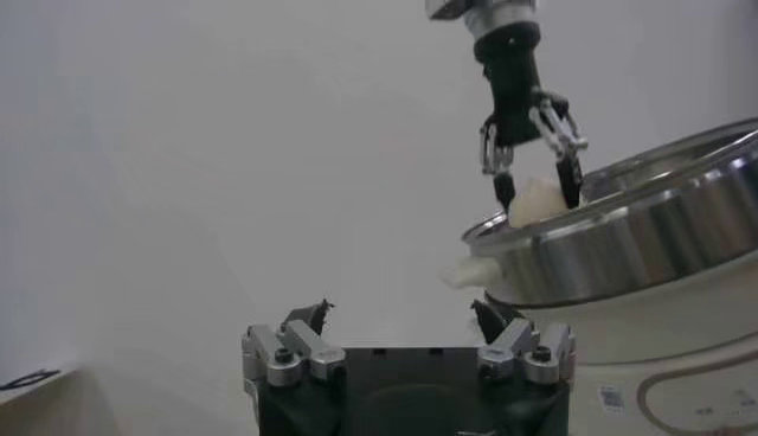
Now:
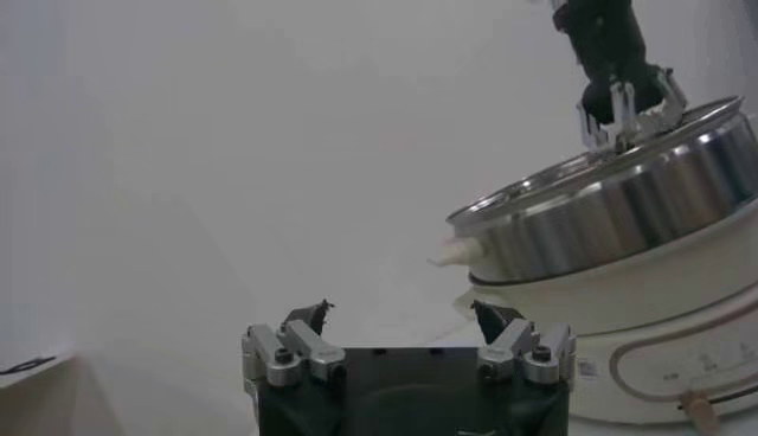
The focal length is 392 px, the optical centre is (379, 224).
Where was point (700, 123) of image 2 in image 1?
[733, 148]
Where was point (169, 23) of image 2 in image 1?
[180, 33]
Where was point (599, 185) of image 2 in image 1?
[626, 210]
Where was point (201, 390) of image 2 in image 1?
[206, 404]
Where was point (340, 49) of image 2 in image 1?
[351, 60]
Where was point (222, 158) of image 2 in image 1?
[230, 169]
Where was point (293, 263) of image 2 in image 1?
[300, 276]
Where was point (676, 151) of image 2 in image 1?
[707, 176]
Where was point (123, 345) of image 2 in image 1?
[128, 358]
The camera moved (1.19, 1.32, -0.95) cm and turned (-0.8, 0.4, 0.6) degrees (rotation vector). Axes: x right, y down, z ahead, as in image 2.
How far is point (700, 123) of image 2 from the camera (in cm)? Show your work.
In image 1: (733, 148)
Lens distortion: small
Without the rotation = (733, 148) rotated by (0.8, -0.4, -0.6) degrees = (728, 139)
Disparity in x = 728 - 700 = 28 px
Pixels from centre = 728 - 379 = 349 px
Depth = (focal length * move right - pixels from centre * move ahead) / disparity = (392 * 1.19 - 349 * (-0.95)) / 28 = (466.48 - (-331.55)) / 28 = 798.03 / 28 = 28.5 cm
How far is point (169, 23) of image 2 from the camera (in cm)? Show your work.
In image 1: (180, 33)
Lens distortion: small
Without the rotation = (180, 33) rotated by (0.8, -0.4, -0.6) degrees = (173, 28)
Disparity in y = 28 - 23 = 5 px, too small to triangulate
Estimated depth: about 63.9 cm
